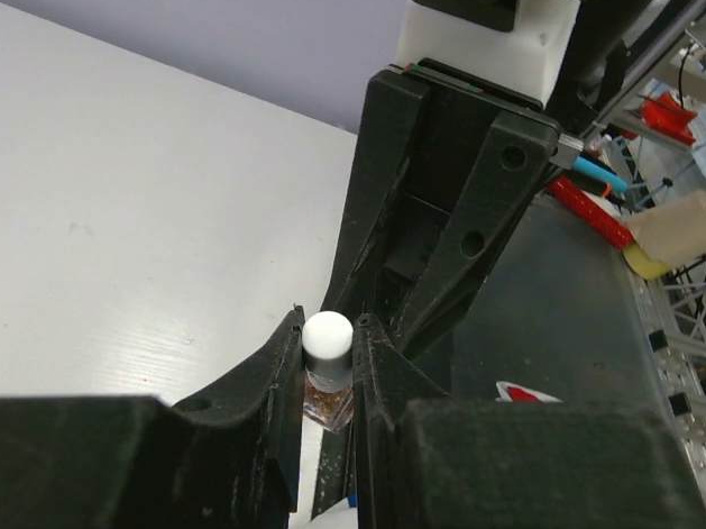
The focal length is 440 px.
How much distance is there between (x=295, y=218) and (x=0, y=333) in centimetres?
35.3

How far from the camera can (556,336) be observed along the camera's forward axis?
0.67 metres

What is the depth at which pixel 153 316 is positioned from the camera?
1.552 feet

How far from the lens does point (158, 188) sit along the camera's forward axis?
0.57 meters

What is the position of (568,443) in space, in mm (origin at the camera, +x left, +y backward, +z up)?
(-17, -33, -14)

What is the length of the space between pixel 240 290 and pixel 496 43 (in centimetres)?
43.3

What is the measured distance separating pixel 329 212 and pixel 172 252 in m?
0.23

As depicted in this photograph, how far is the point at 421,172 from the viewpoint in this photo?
0.18 m

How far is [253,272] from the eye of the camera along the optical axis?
21.52 inches

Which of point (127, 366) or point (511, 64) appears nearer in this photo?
point (511, 64)

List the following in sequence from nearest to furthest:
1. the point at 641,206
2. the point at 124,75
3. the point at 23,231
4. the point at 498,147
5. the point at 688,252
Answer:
the point at 498,147, the point at 23,231, the point at 124,75, the point at 688,252, the point at 641,206

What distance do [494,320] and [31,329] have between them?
562mm

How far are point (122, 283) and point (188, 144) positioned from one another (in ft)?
0.79

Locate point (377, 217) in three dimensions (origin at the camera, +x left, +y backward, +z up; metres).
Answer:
(-0.009, -0.169, 0.018)

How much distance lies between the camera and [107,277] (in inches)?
18.82

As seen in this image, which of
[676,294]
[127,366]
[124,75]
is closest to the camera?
[127,366]

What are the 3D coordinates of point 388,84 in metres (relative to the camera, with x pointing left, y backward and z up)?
(-0.013, -0.154, 0.063)

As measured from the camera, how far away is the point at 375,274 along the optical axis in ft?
0.67

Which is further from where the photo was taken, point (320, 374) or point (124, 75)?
point (124, 75)

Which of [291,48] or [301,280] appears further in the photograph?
[291,48]

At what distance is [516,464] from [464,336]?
1.949ft

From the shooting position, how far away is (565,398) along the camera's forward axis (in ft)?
1.99

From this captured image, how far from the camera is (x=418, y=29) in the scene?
6.36 inches
